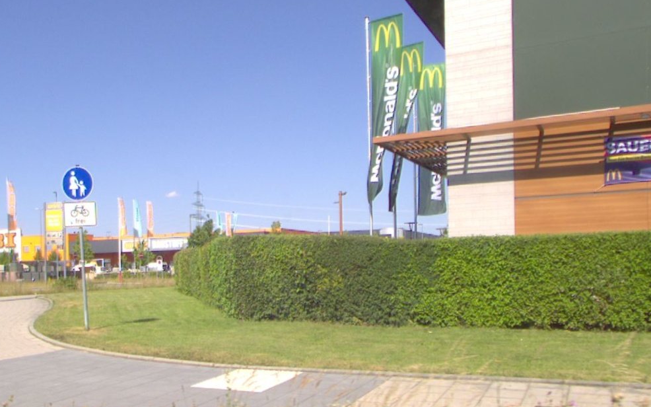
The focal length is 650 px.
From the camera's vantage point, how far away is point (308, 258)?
12259 mm

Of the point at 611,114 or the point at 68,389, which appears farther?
the point at 611,114

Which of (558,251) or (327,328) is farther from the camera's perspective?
(327,328)

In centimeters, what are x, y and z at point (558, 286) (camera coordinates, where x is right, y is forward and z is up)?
(349, 1036, -124)

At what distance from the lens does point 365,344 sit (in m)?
9.47

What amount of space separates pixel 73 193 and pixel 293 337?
4.73 meters

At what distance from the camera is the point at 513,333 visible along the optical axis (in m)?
10.3

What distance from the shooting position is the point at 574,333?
33.4ft

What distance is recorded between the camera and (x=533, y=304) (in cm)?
1059

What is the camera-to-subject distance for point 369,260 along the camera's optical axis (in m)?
11.7

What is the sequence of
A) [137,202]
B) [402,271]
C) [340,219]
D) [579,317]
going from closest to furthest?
[579,317] < [402,271] < [340,219] < [137,202]

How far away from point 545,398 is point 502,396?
0.38 metres

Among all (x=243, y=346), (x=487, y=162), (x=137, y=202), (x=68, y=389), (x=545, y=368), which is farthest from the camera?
(x=137, y=202)

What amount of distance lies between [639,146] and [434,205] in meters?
15.9

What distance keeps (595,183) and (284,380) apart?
36.9 ft

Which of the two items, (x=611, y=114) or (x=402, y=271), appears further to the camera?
(x=611, y=114)

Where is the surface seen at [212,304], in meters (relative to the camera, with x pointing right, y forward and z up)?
(-2.94, 16.55, -2.53)

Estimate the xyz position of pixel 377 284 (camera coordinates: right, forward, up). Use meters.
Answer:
(0.89, 11.64, -1.39)

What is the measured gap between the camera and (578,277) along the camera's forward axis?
1025 centimetres

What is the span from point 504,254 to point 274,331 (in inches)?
154

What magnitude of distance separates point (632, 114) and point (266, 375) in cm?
1087

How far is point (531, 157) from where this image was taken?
16.5 metres

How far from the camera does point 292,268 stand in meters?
12.5
